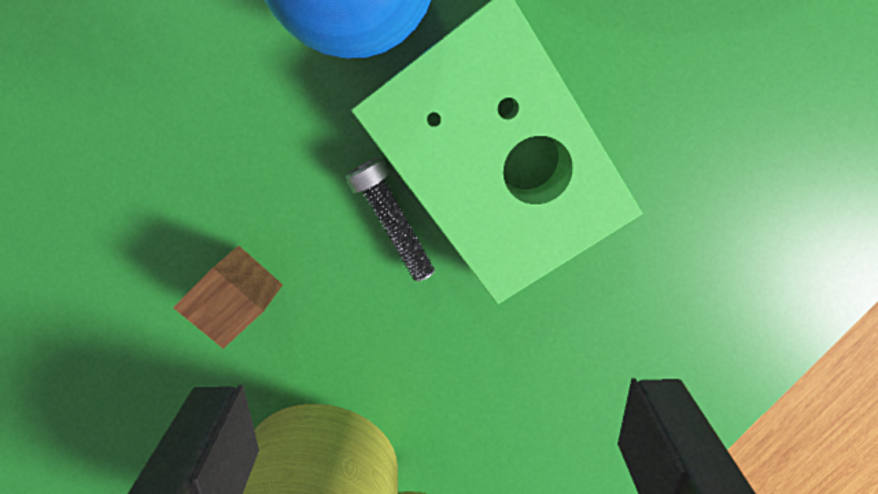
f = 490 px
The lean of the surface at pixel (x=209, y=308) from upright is 90°.
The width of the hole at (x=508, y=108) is 8 mm.
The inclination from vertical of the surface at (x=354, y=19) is 47°.
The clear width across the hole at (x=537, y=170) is 28 mm.
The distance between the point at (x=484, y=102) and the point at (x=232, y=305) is 139 mm.
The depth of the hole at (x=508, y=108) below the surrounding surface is 16 mm.
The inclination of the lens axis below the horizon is 70°.
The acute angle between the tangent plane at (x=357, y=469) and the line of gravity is 3°.
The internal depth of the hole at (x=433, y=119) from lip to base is 9 mm.
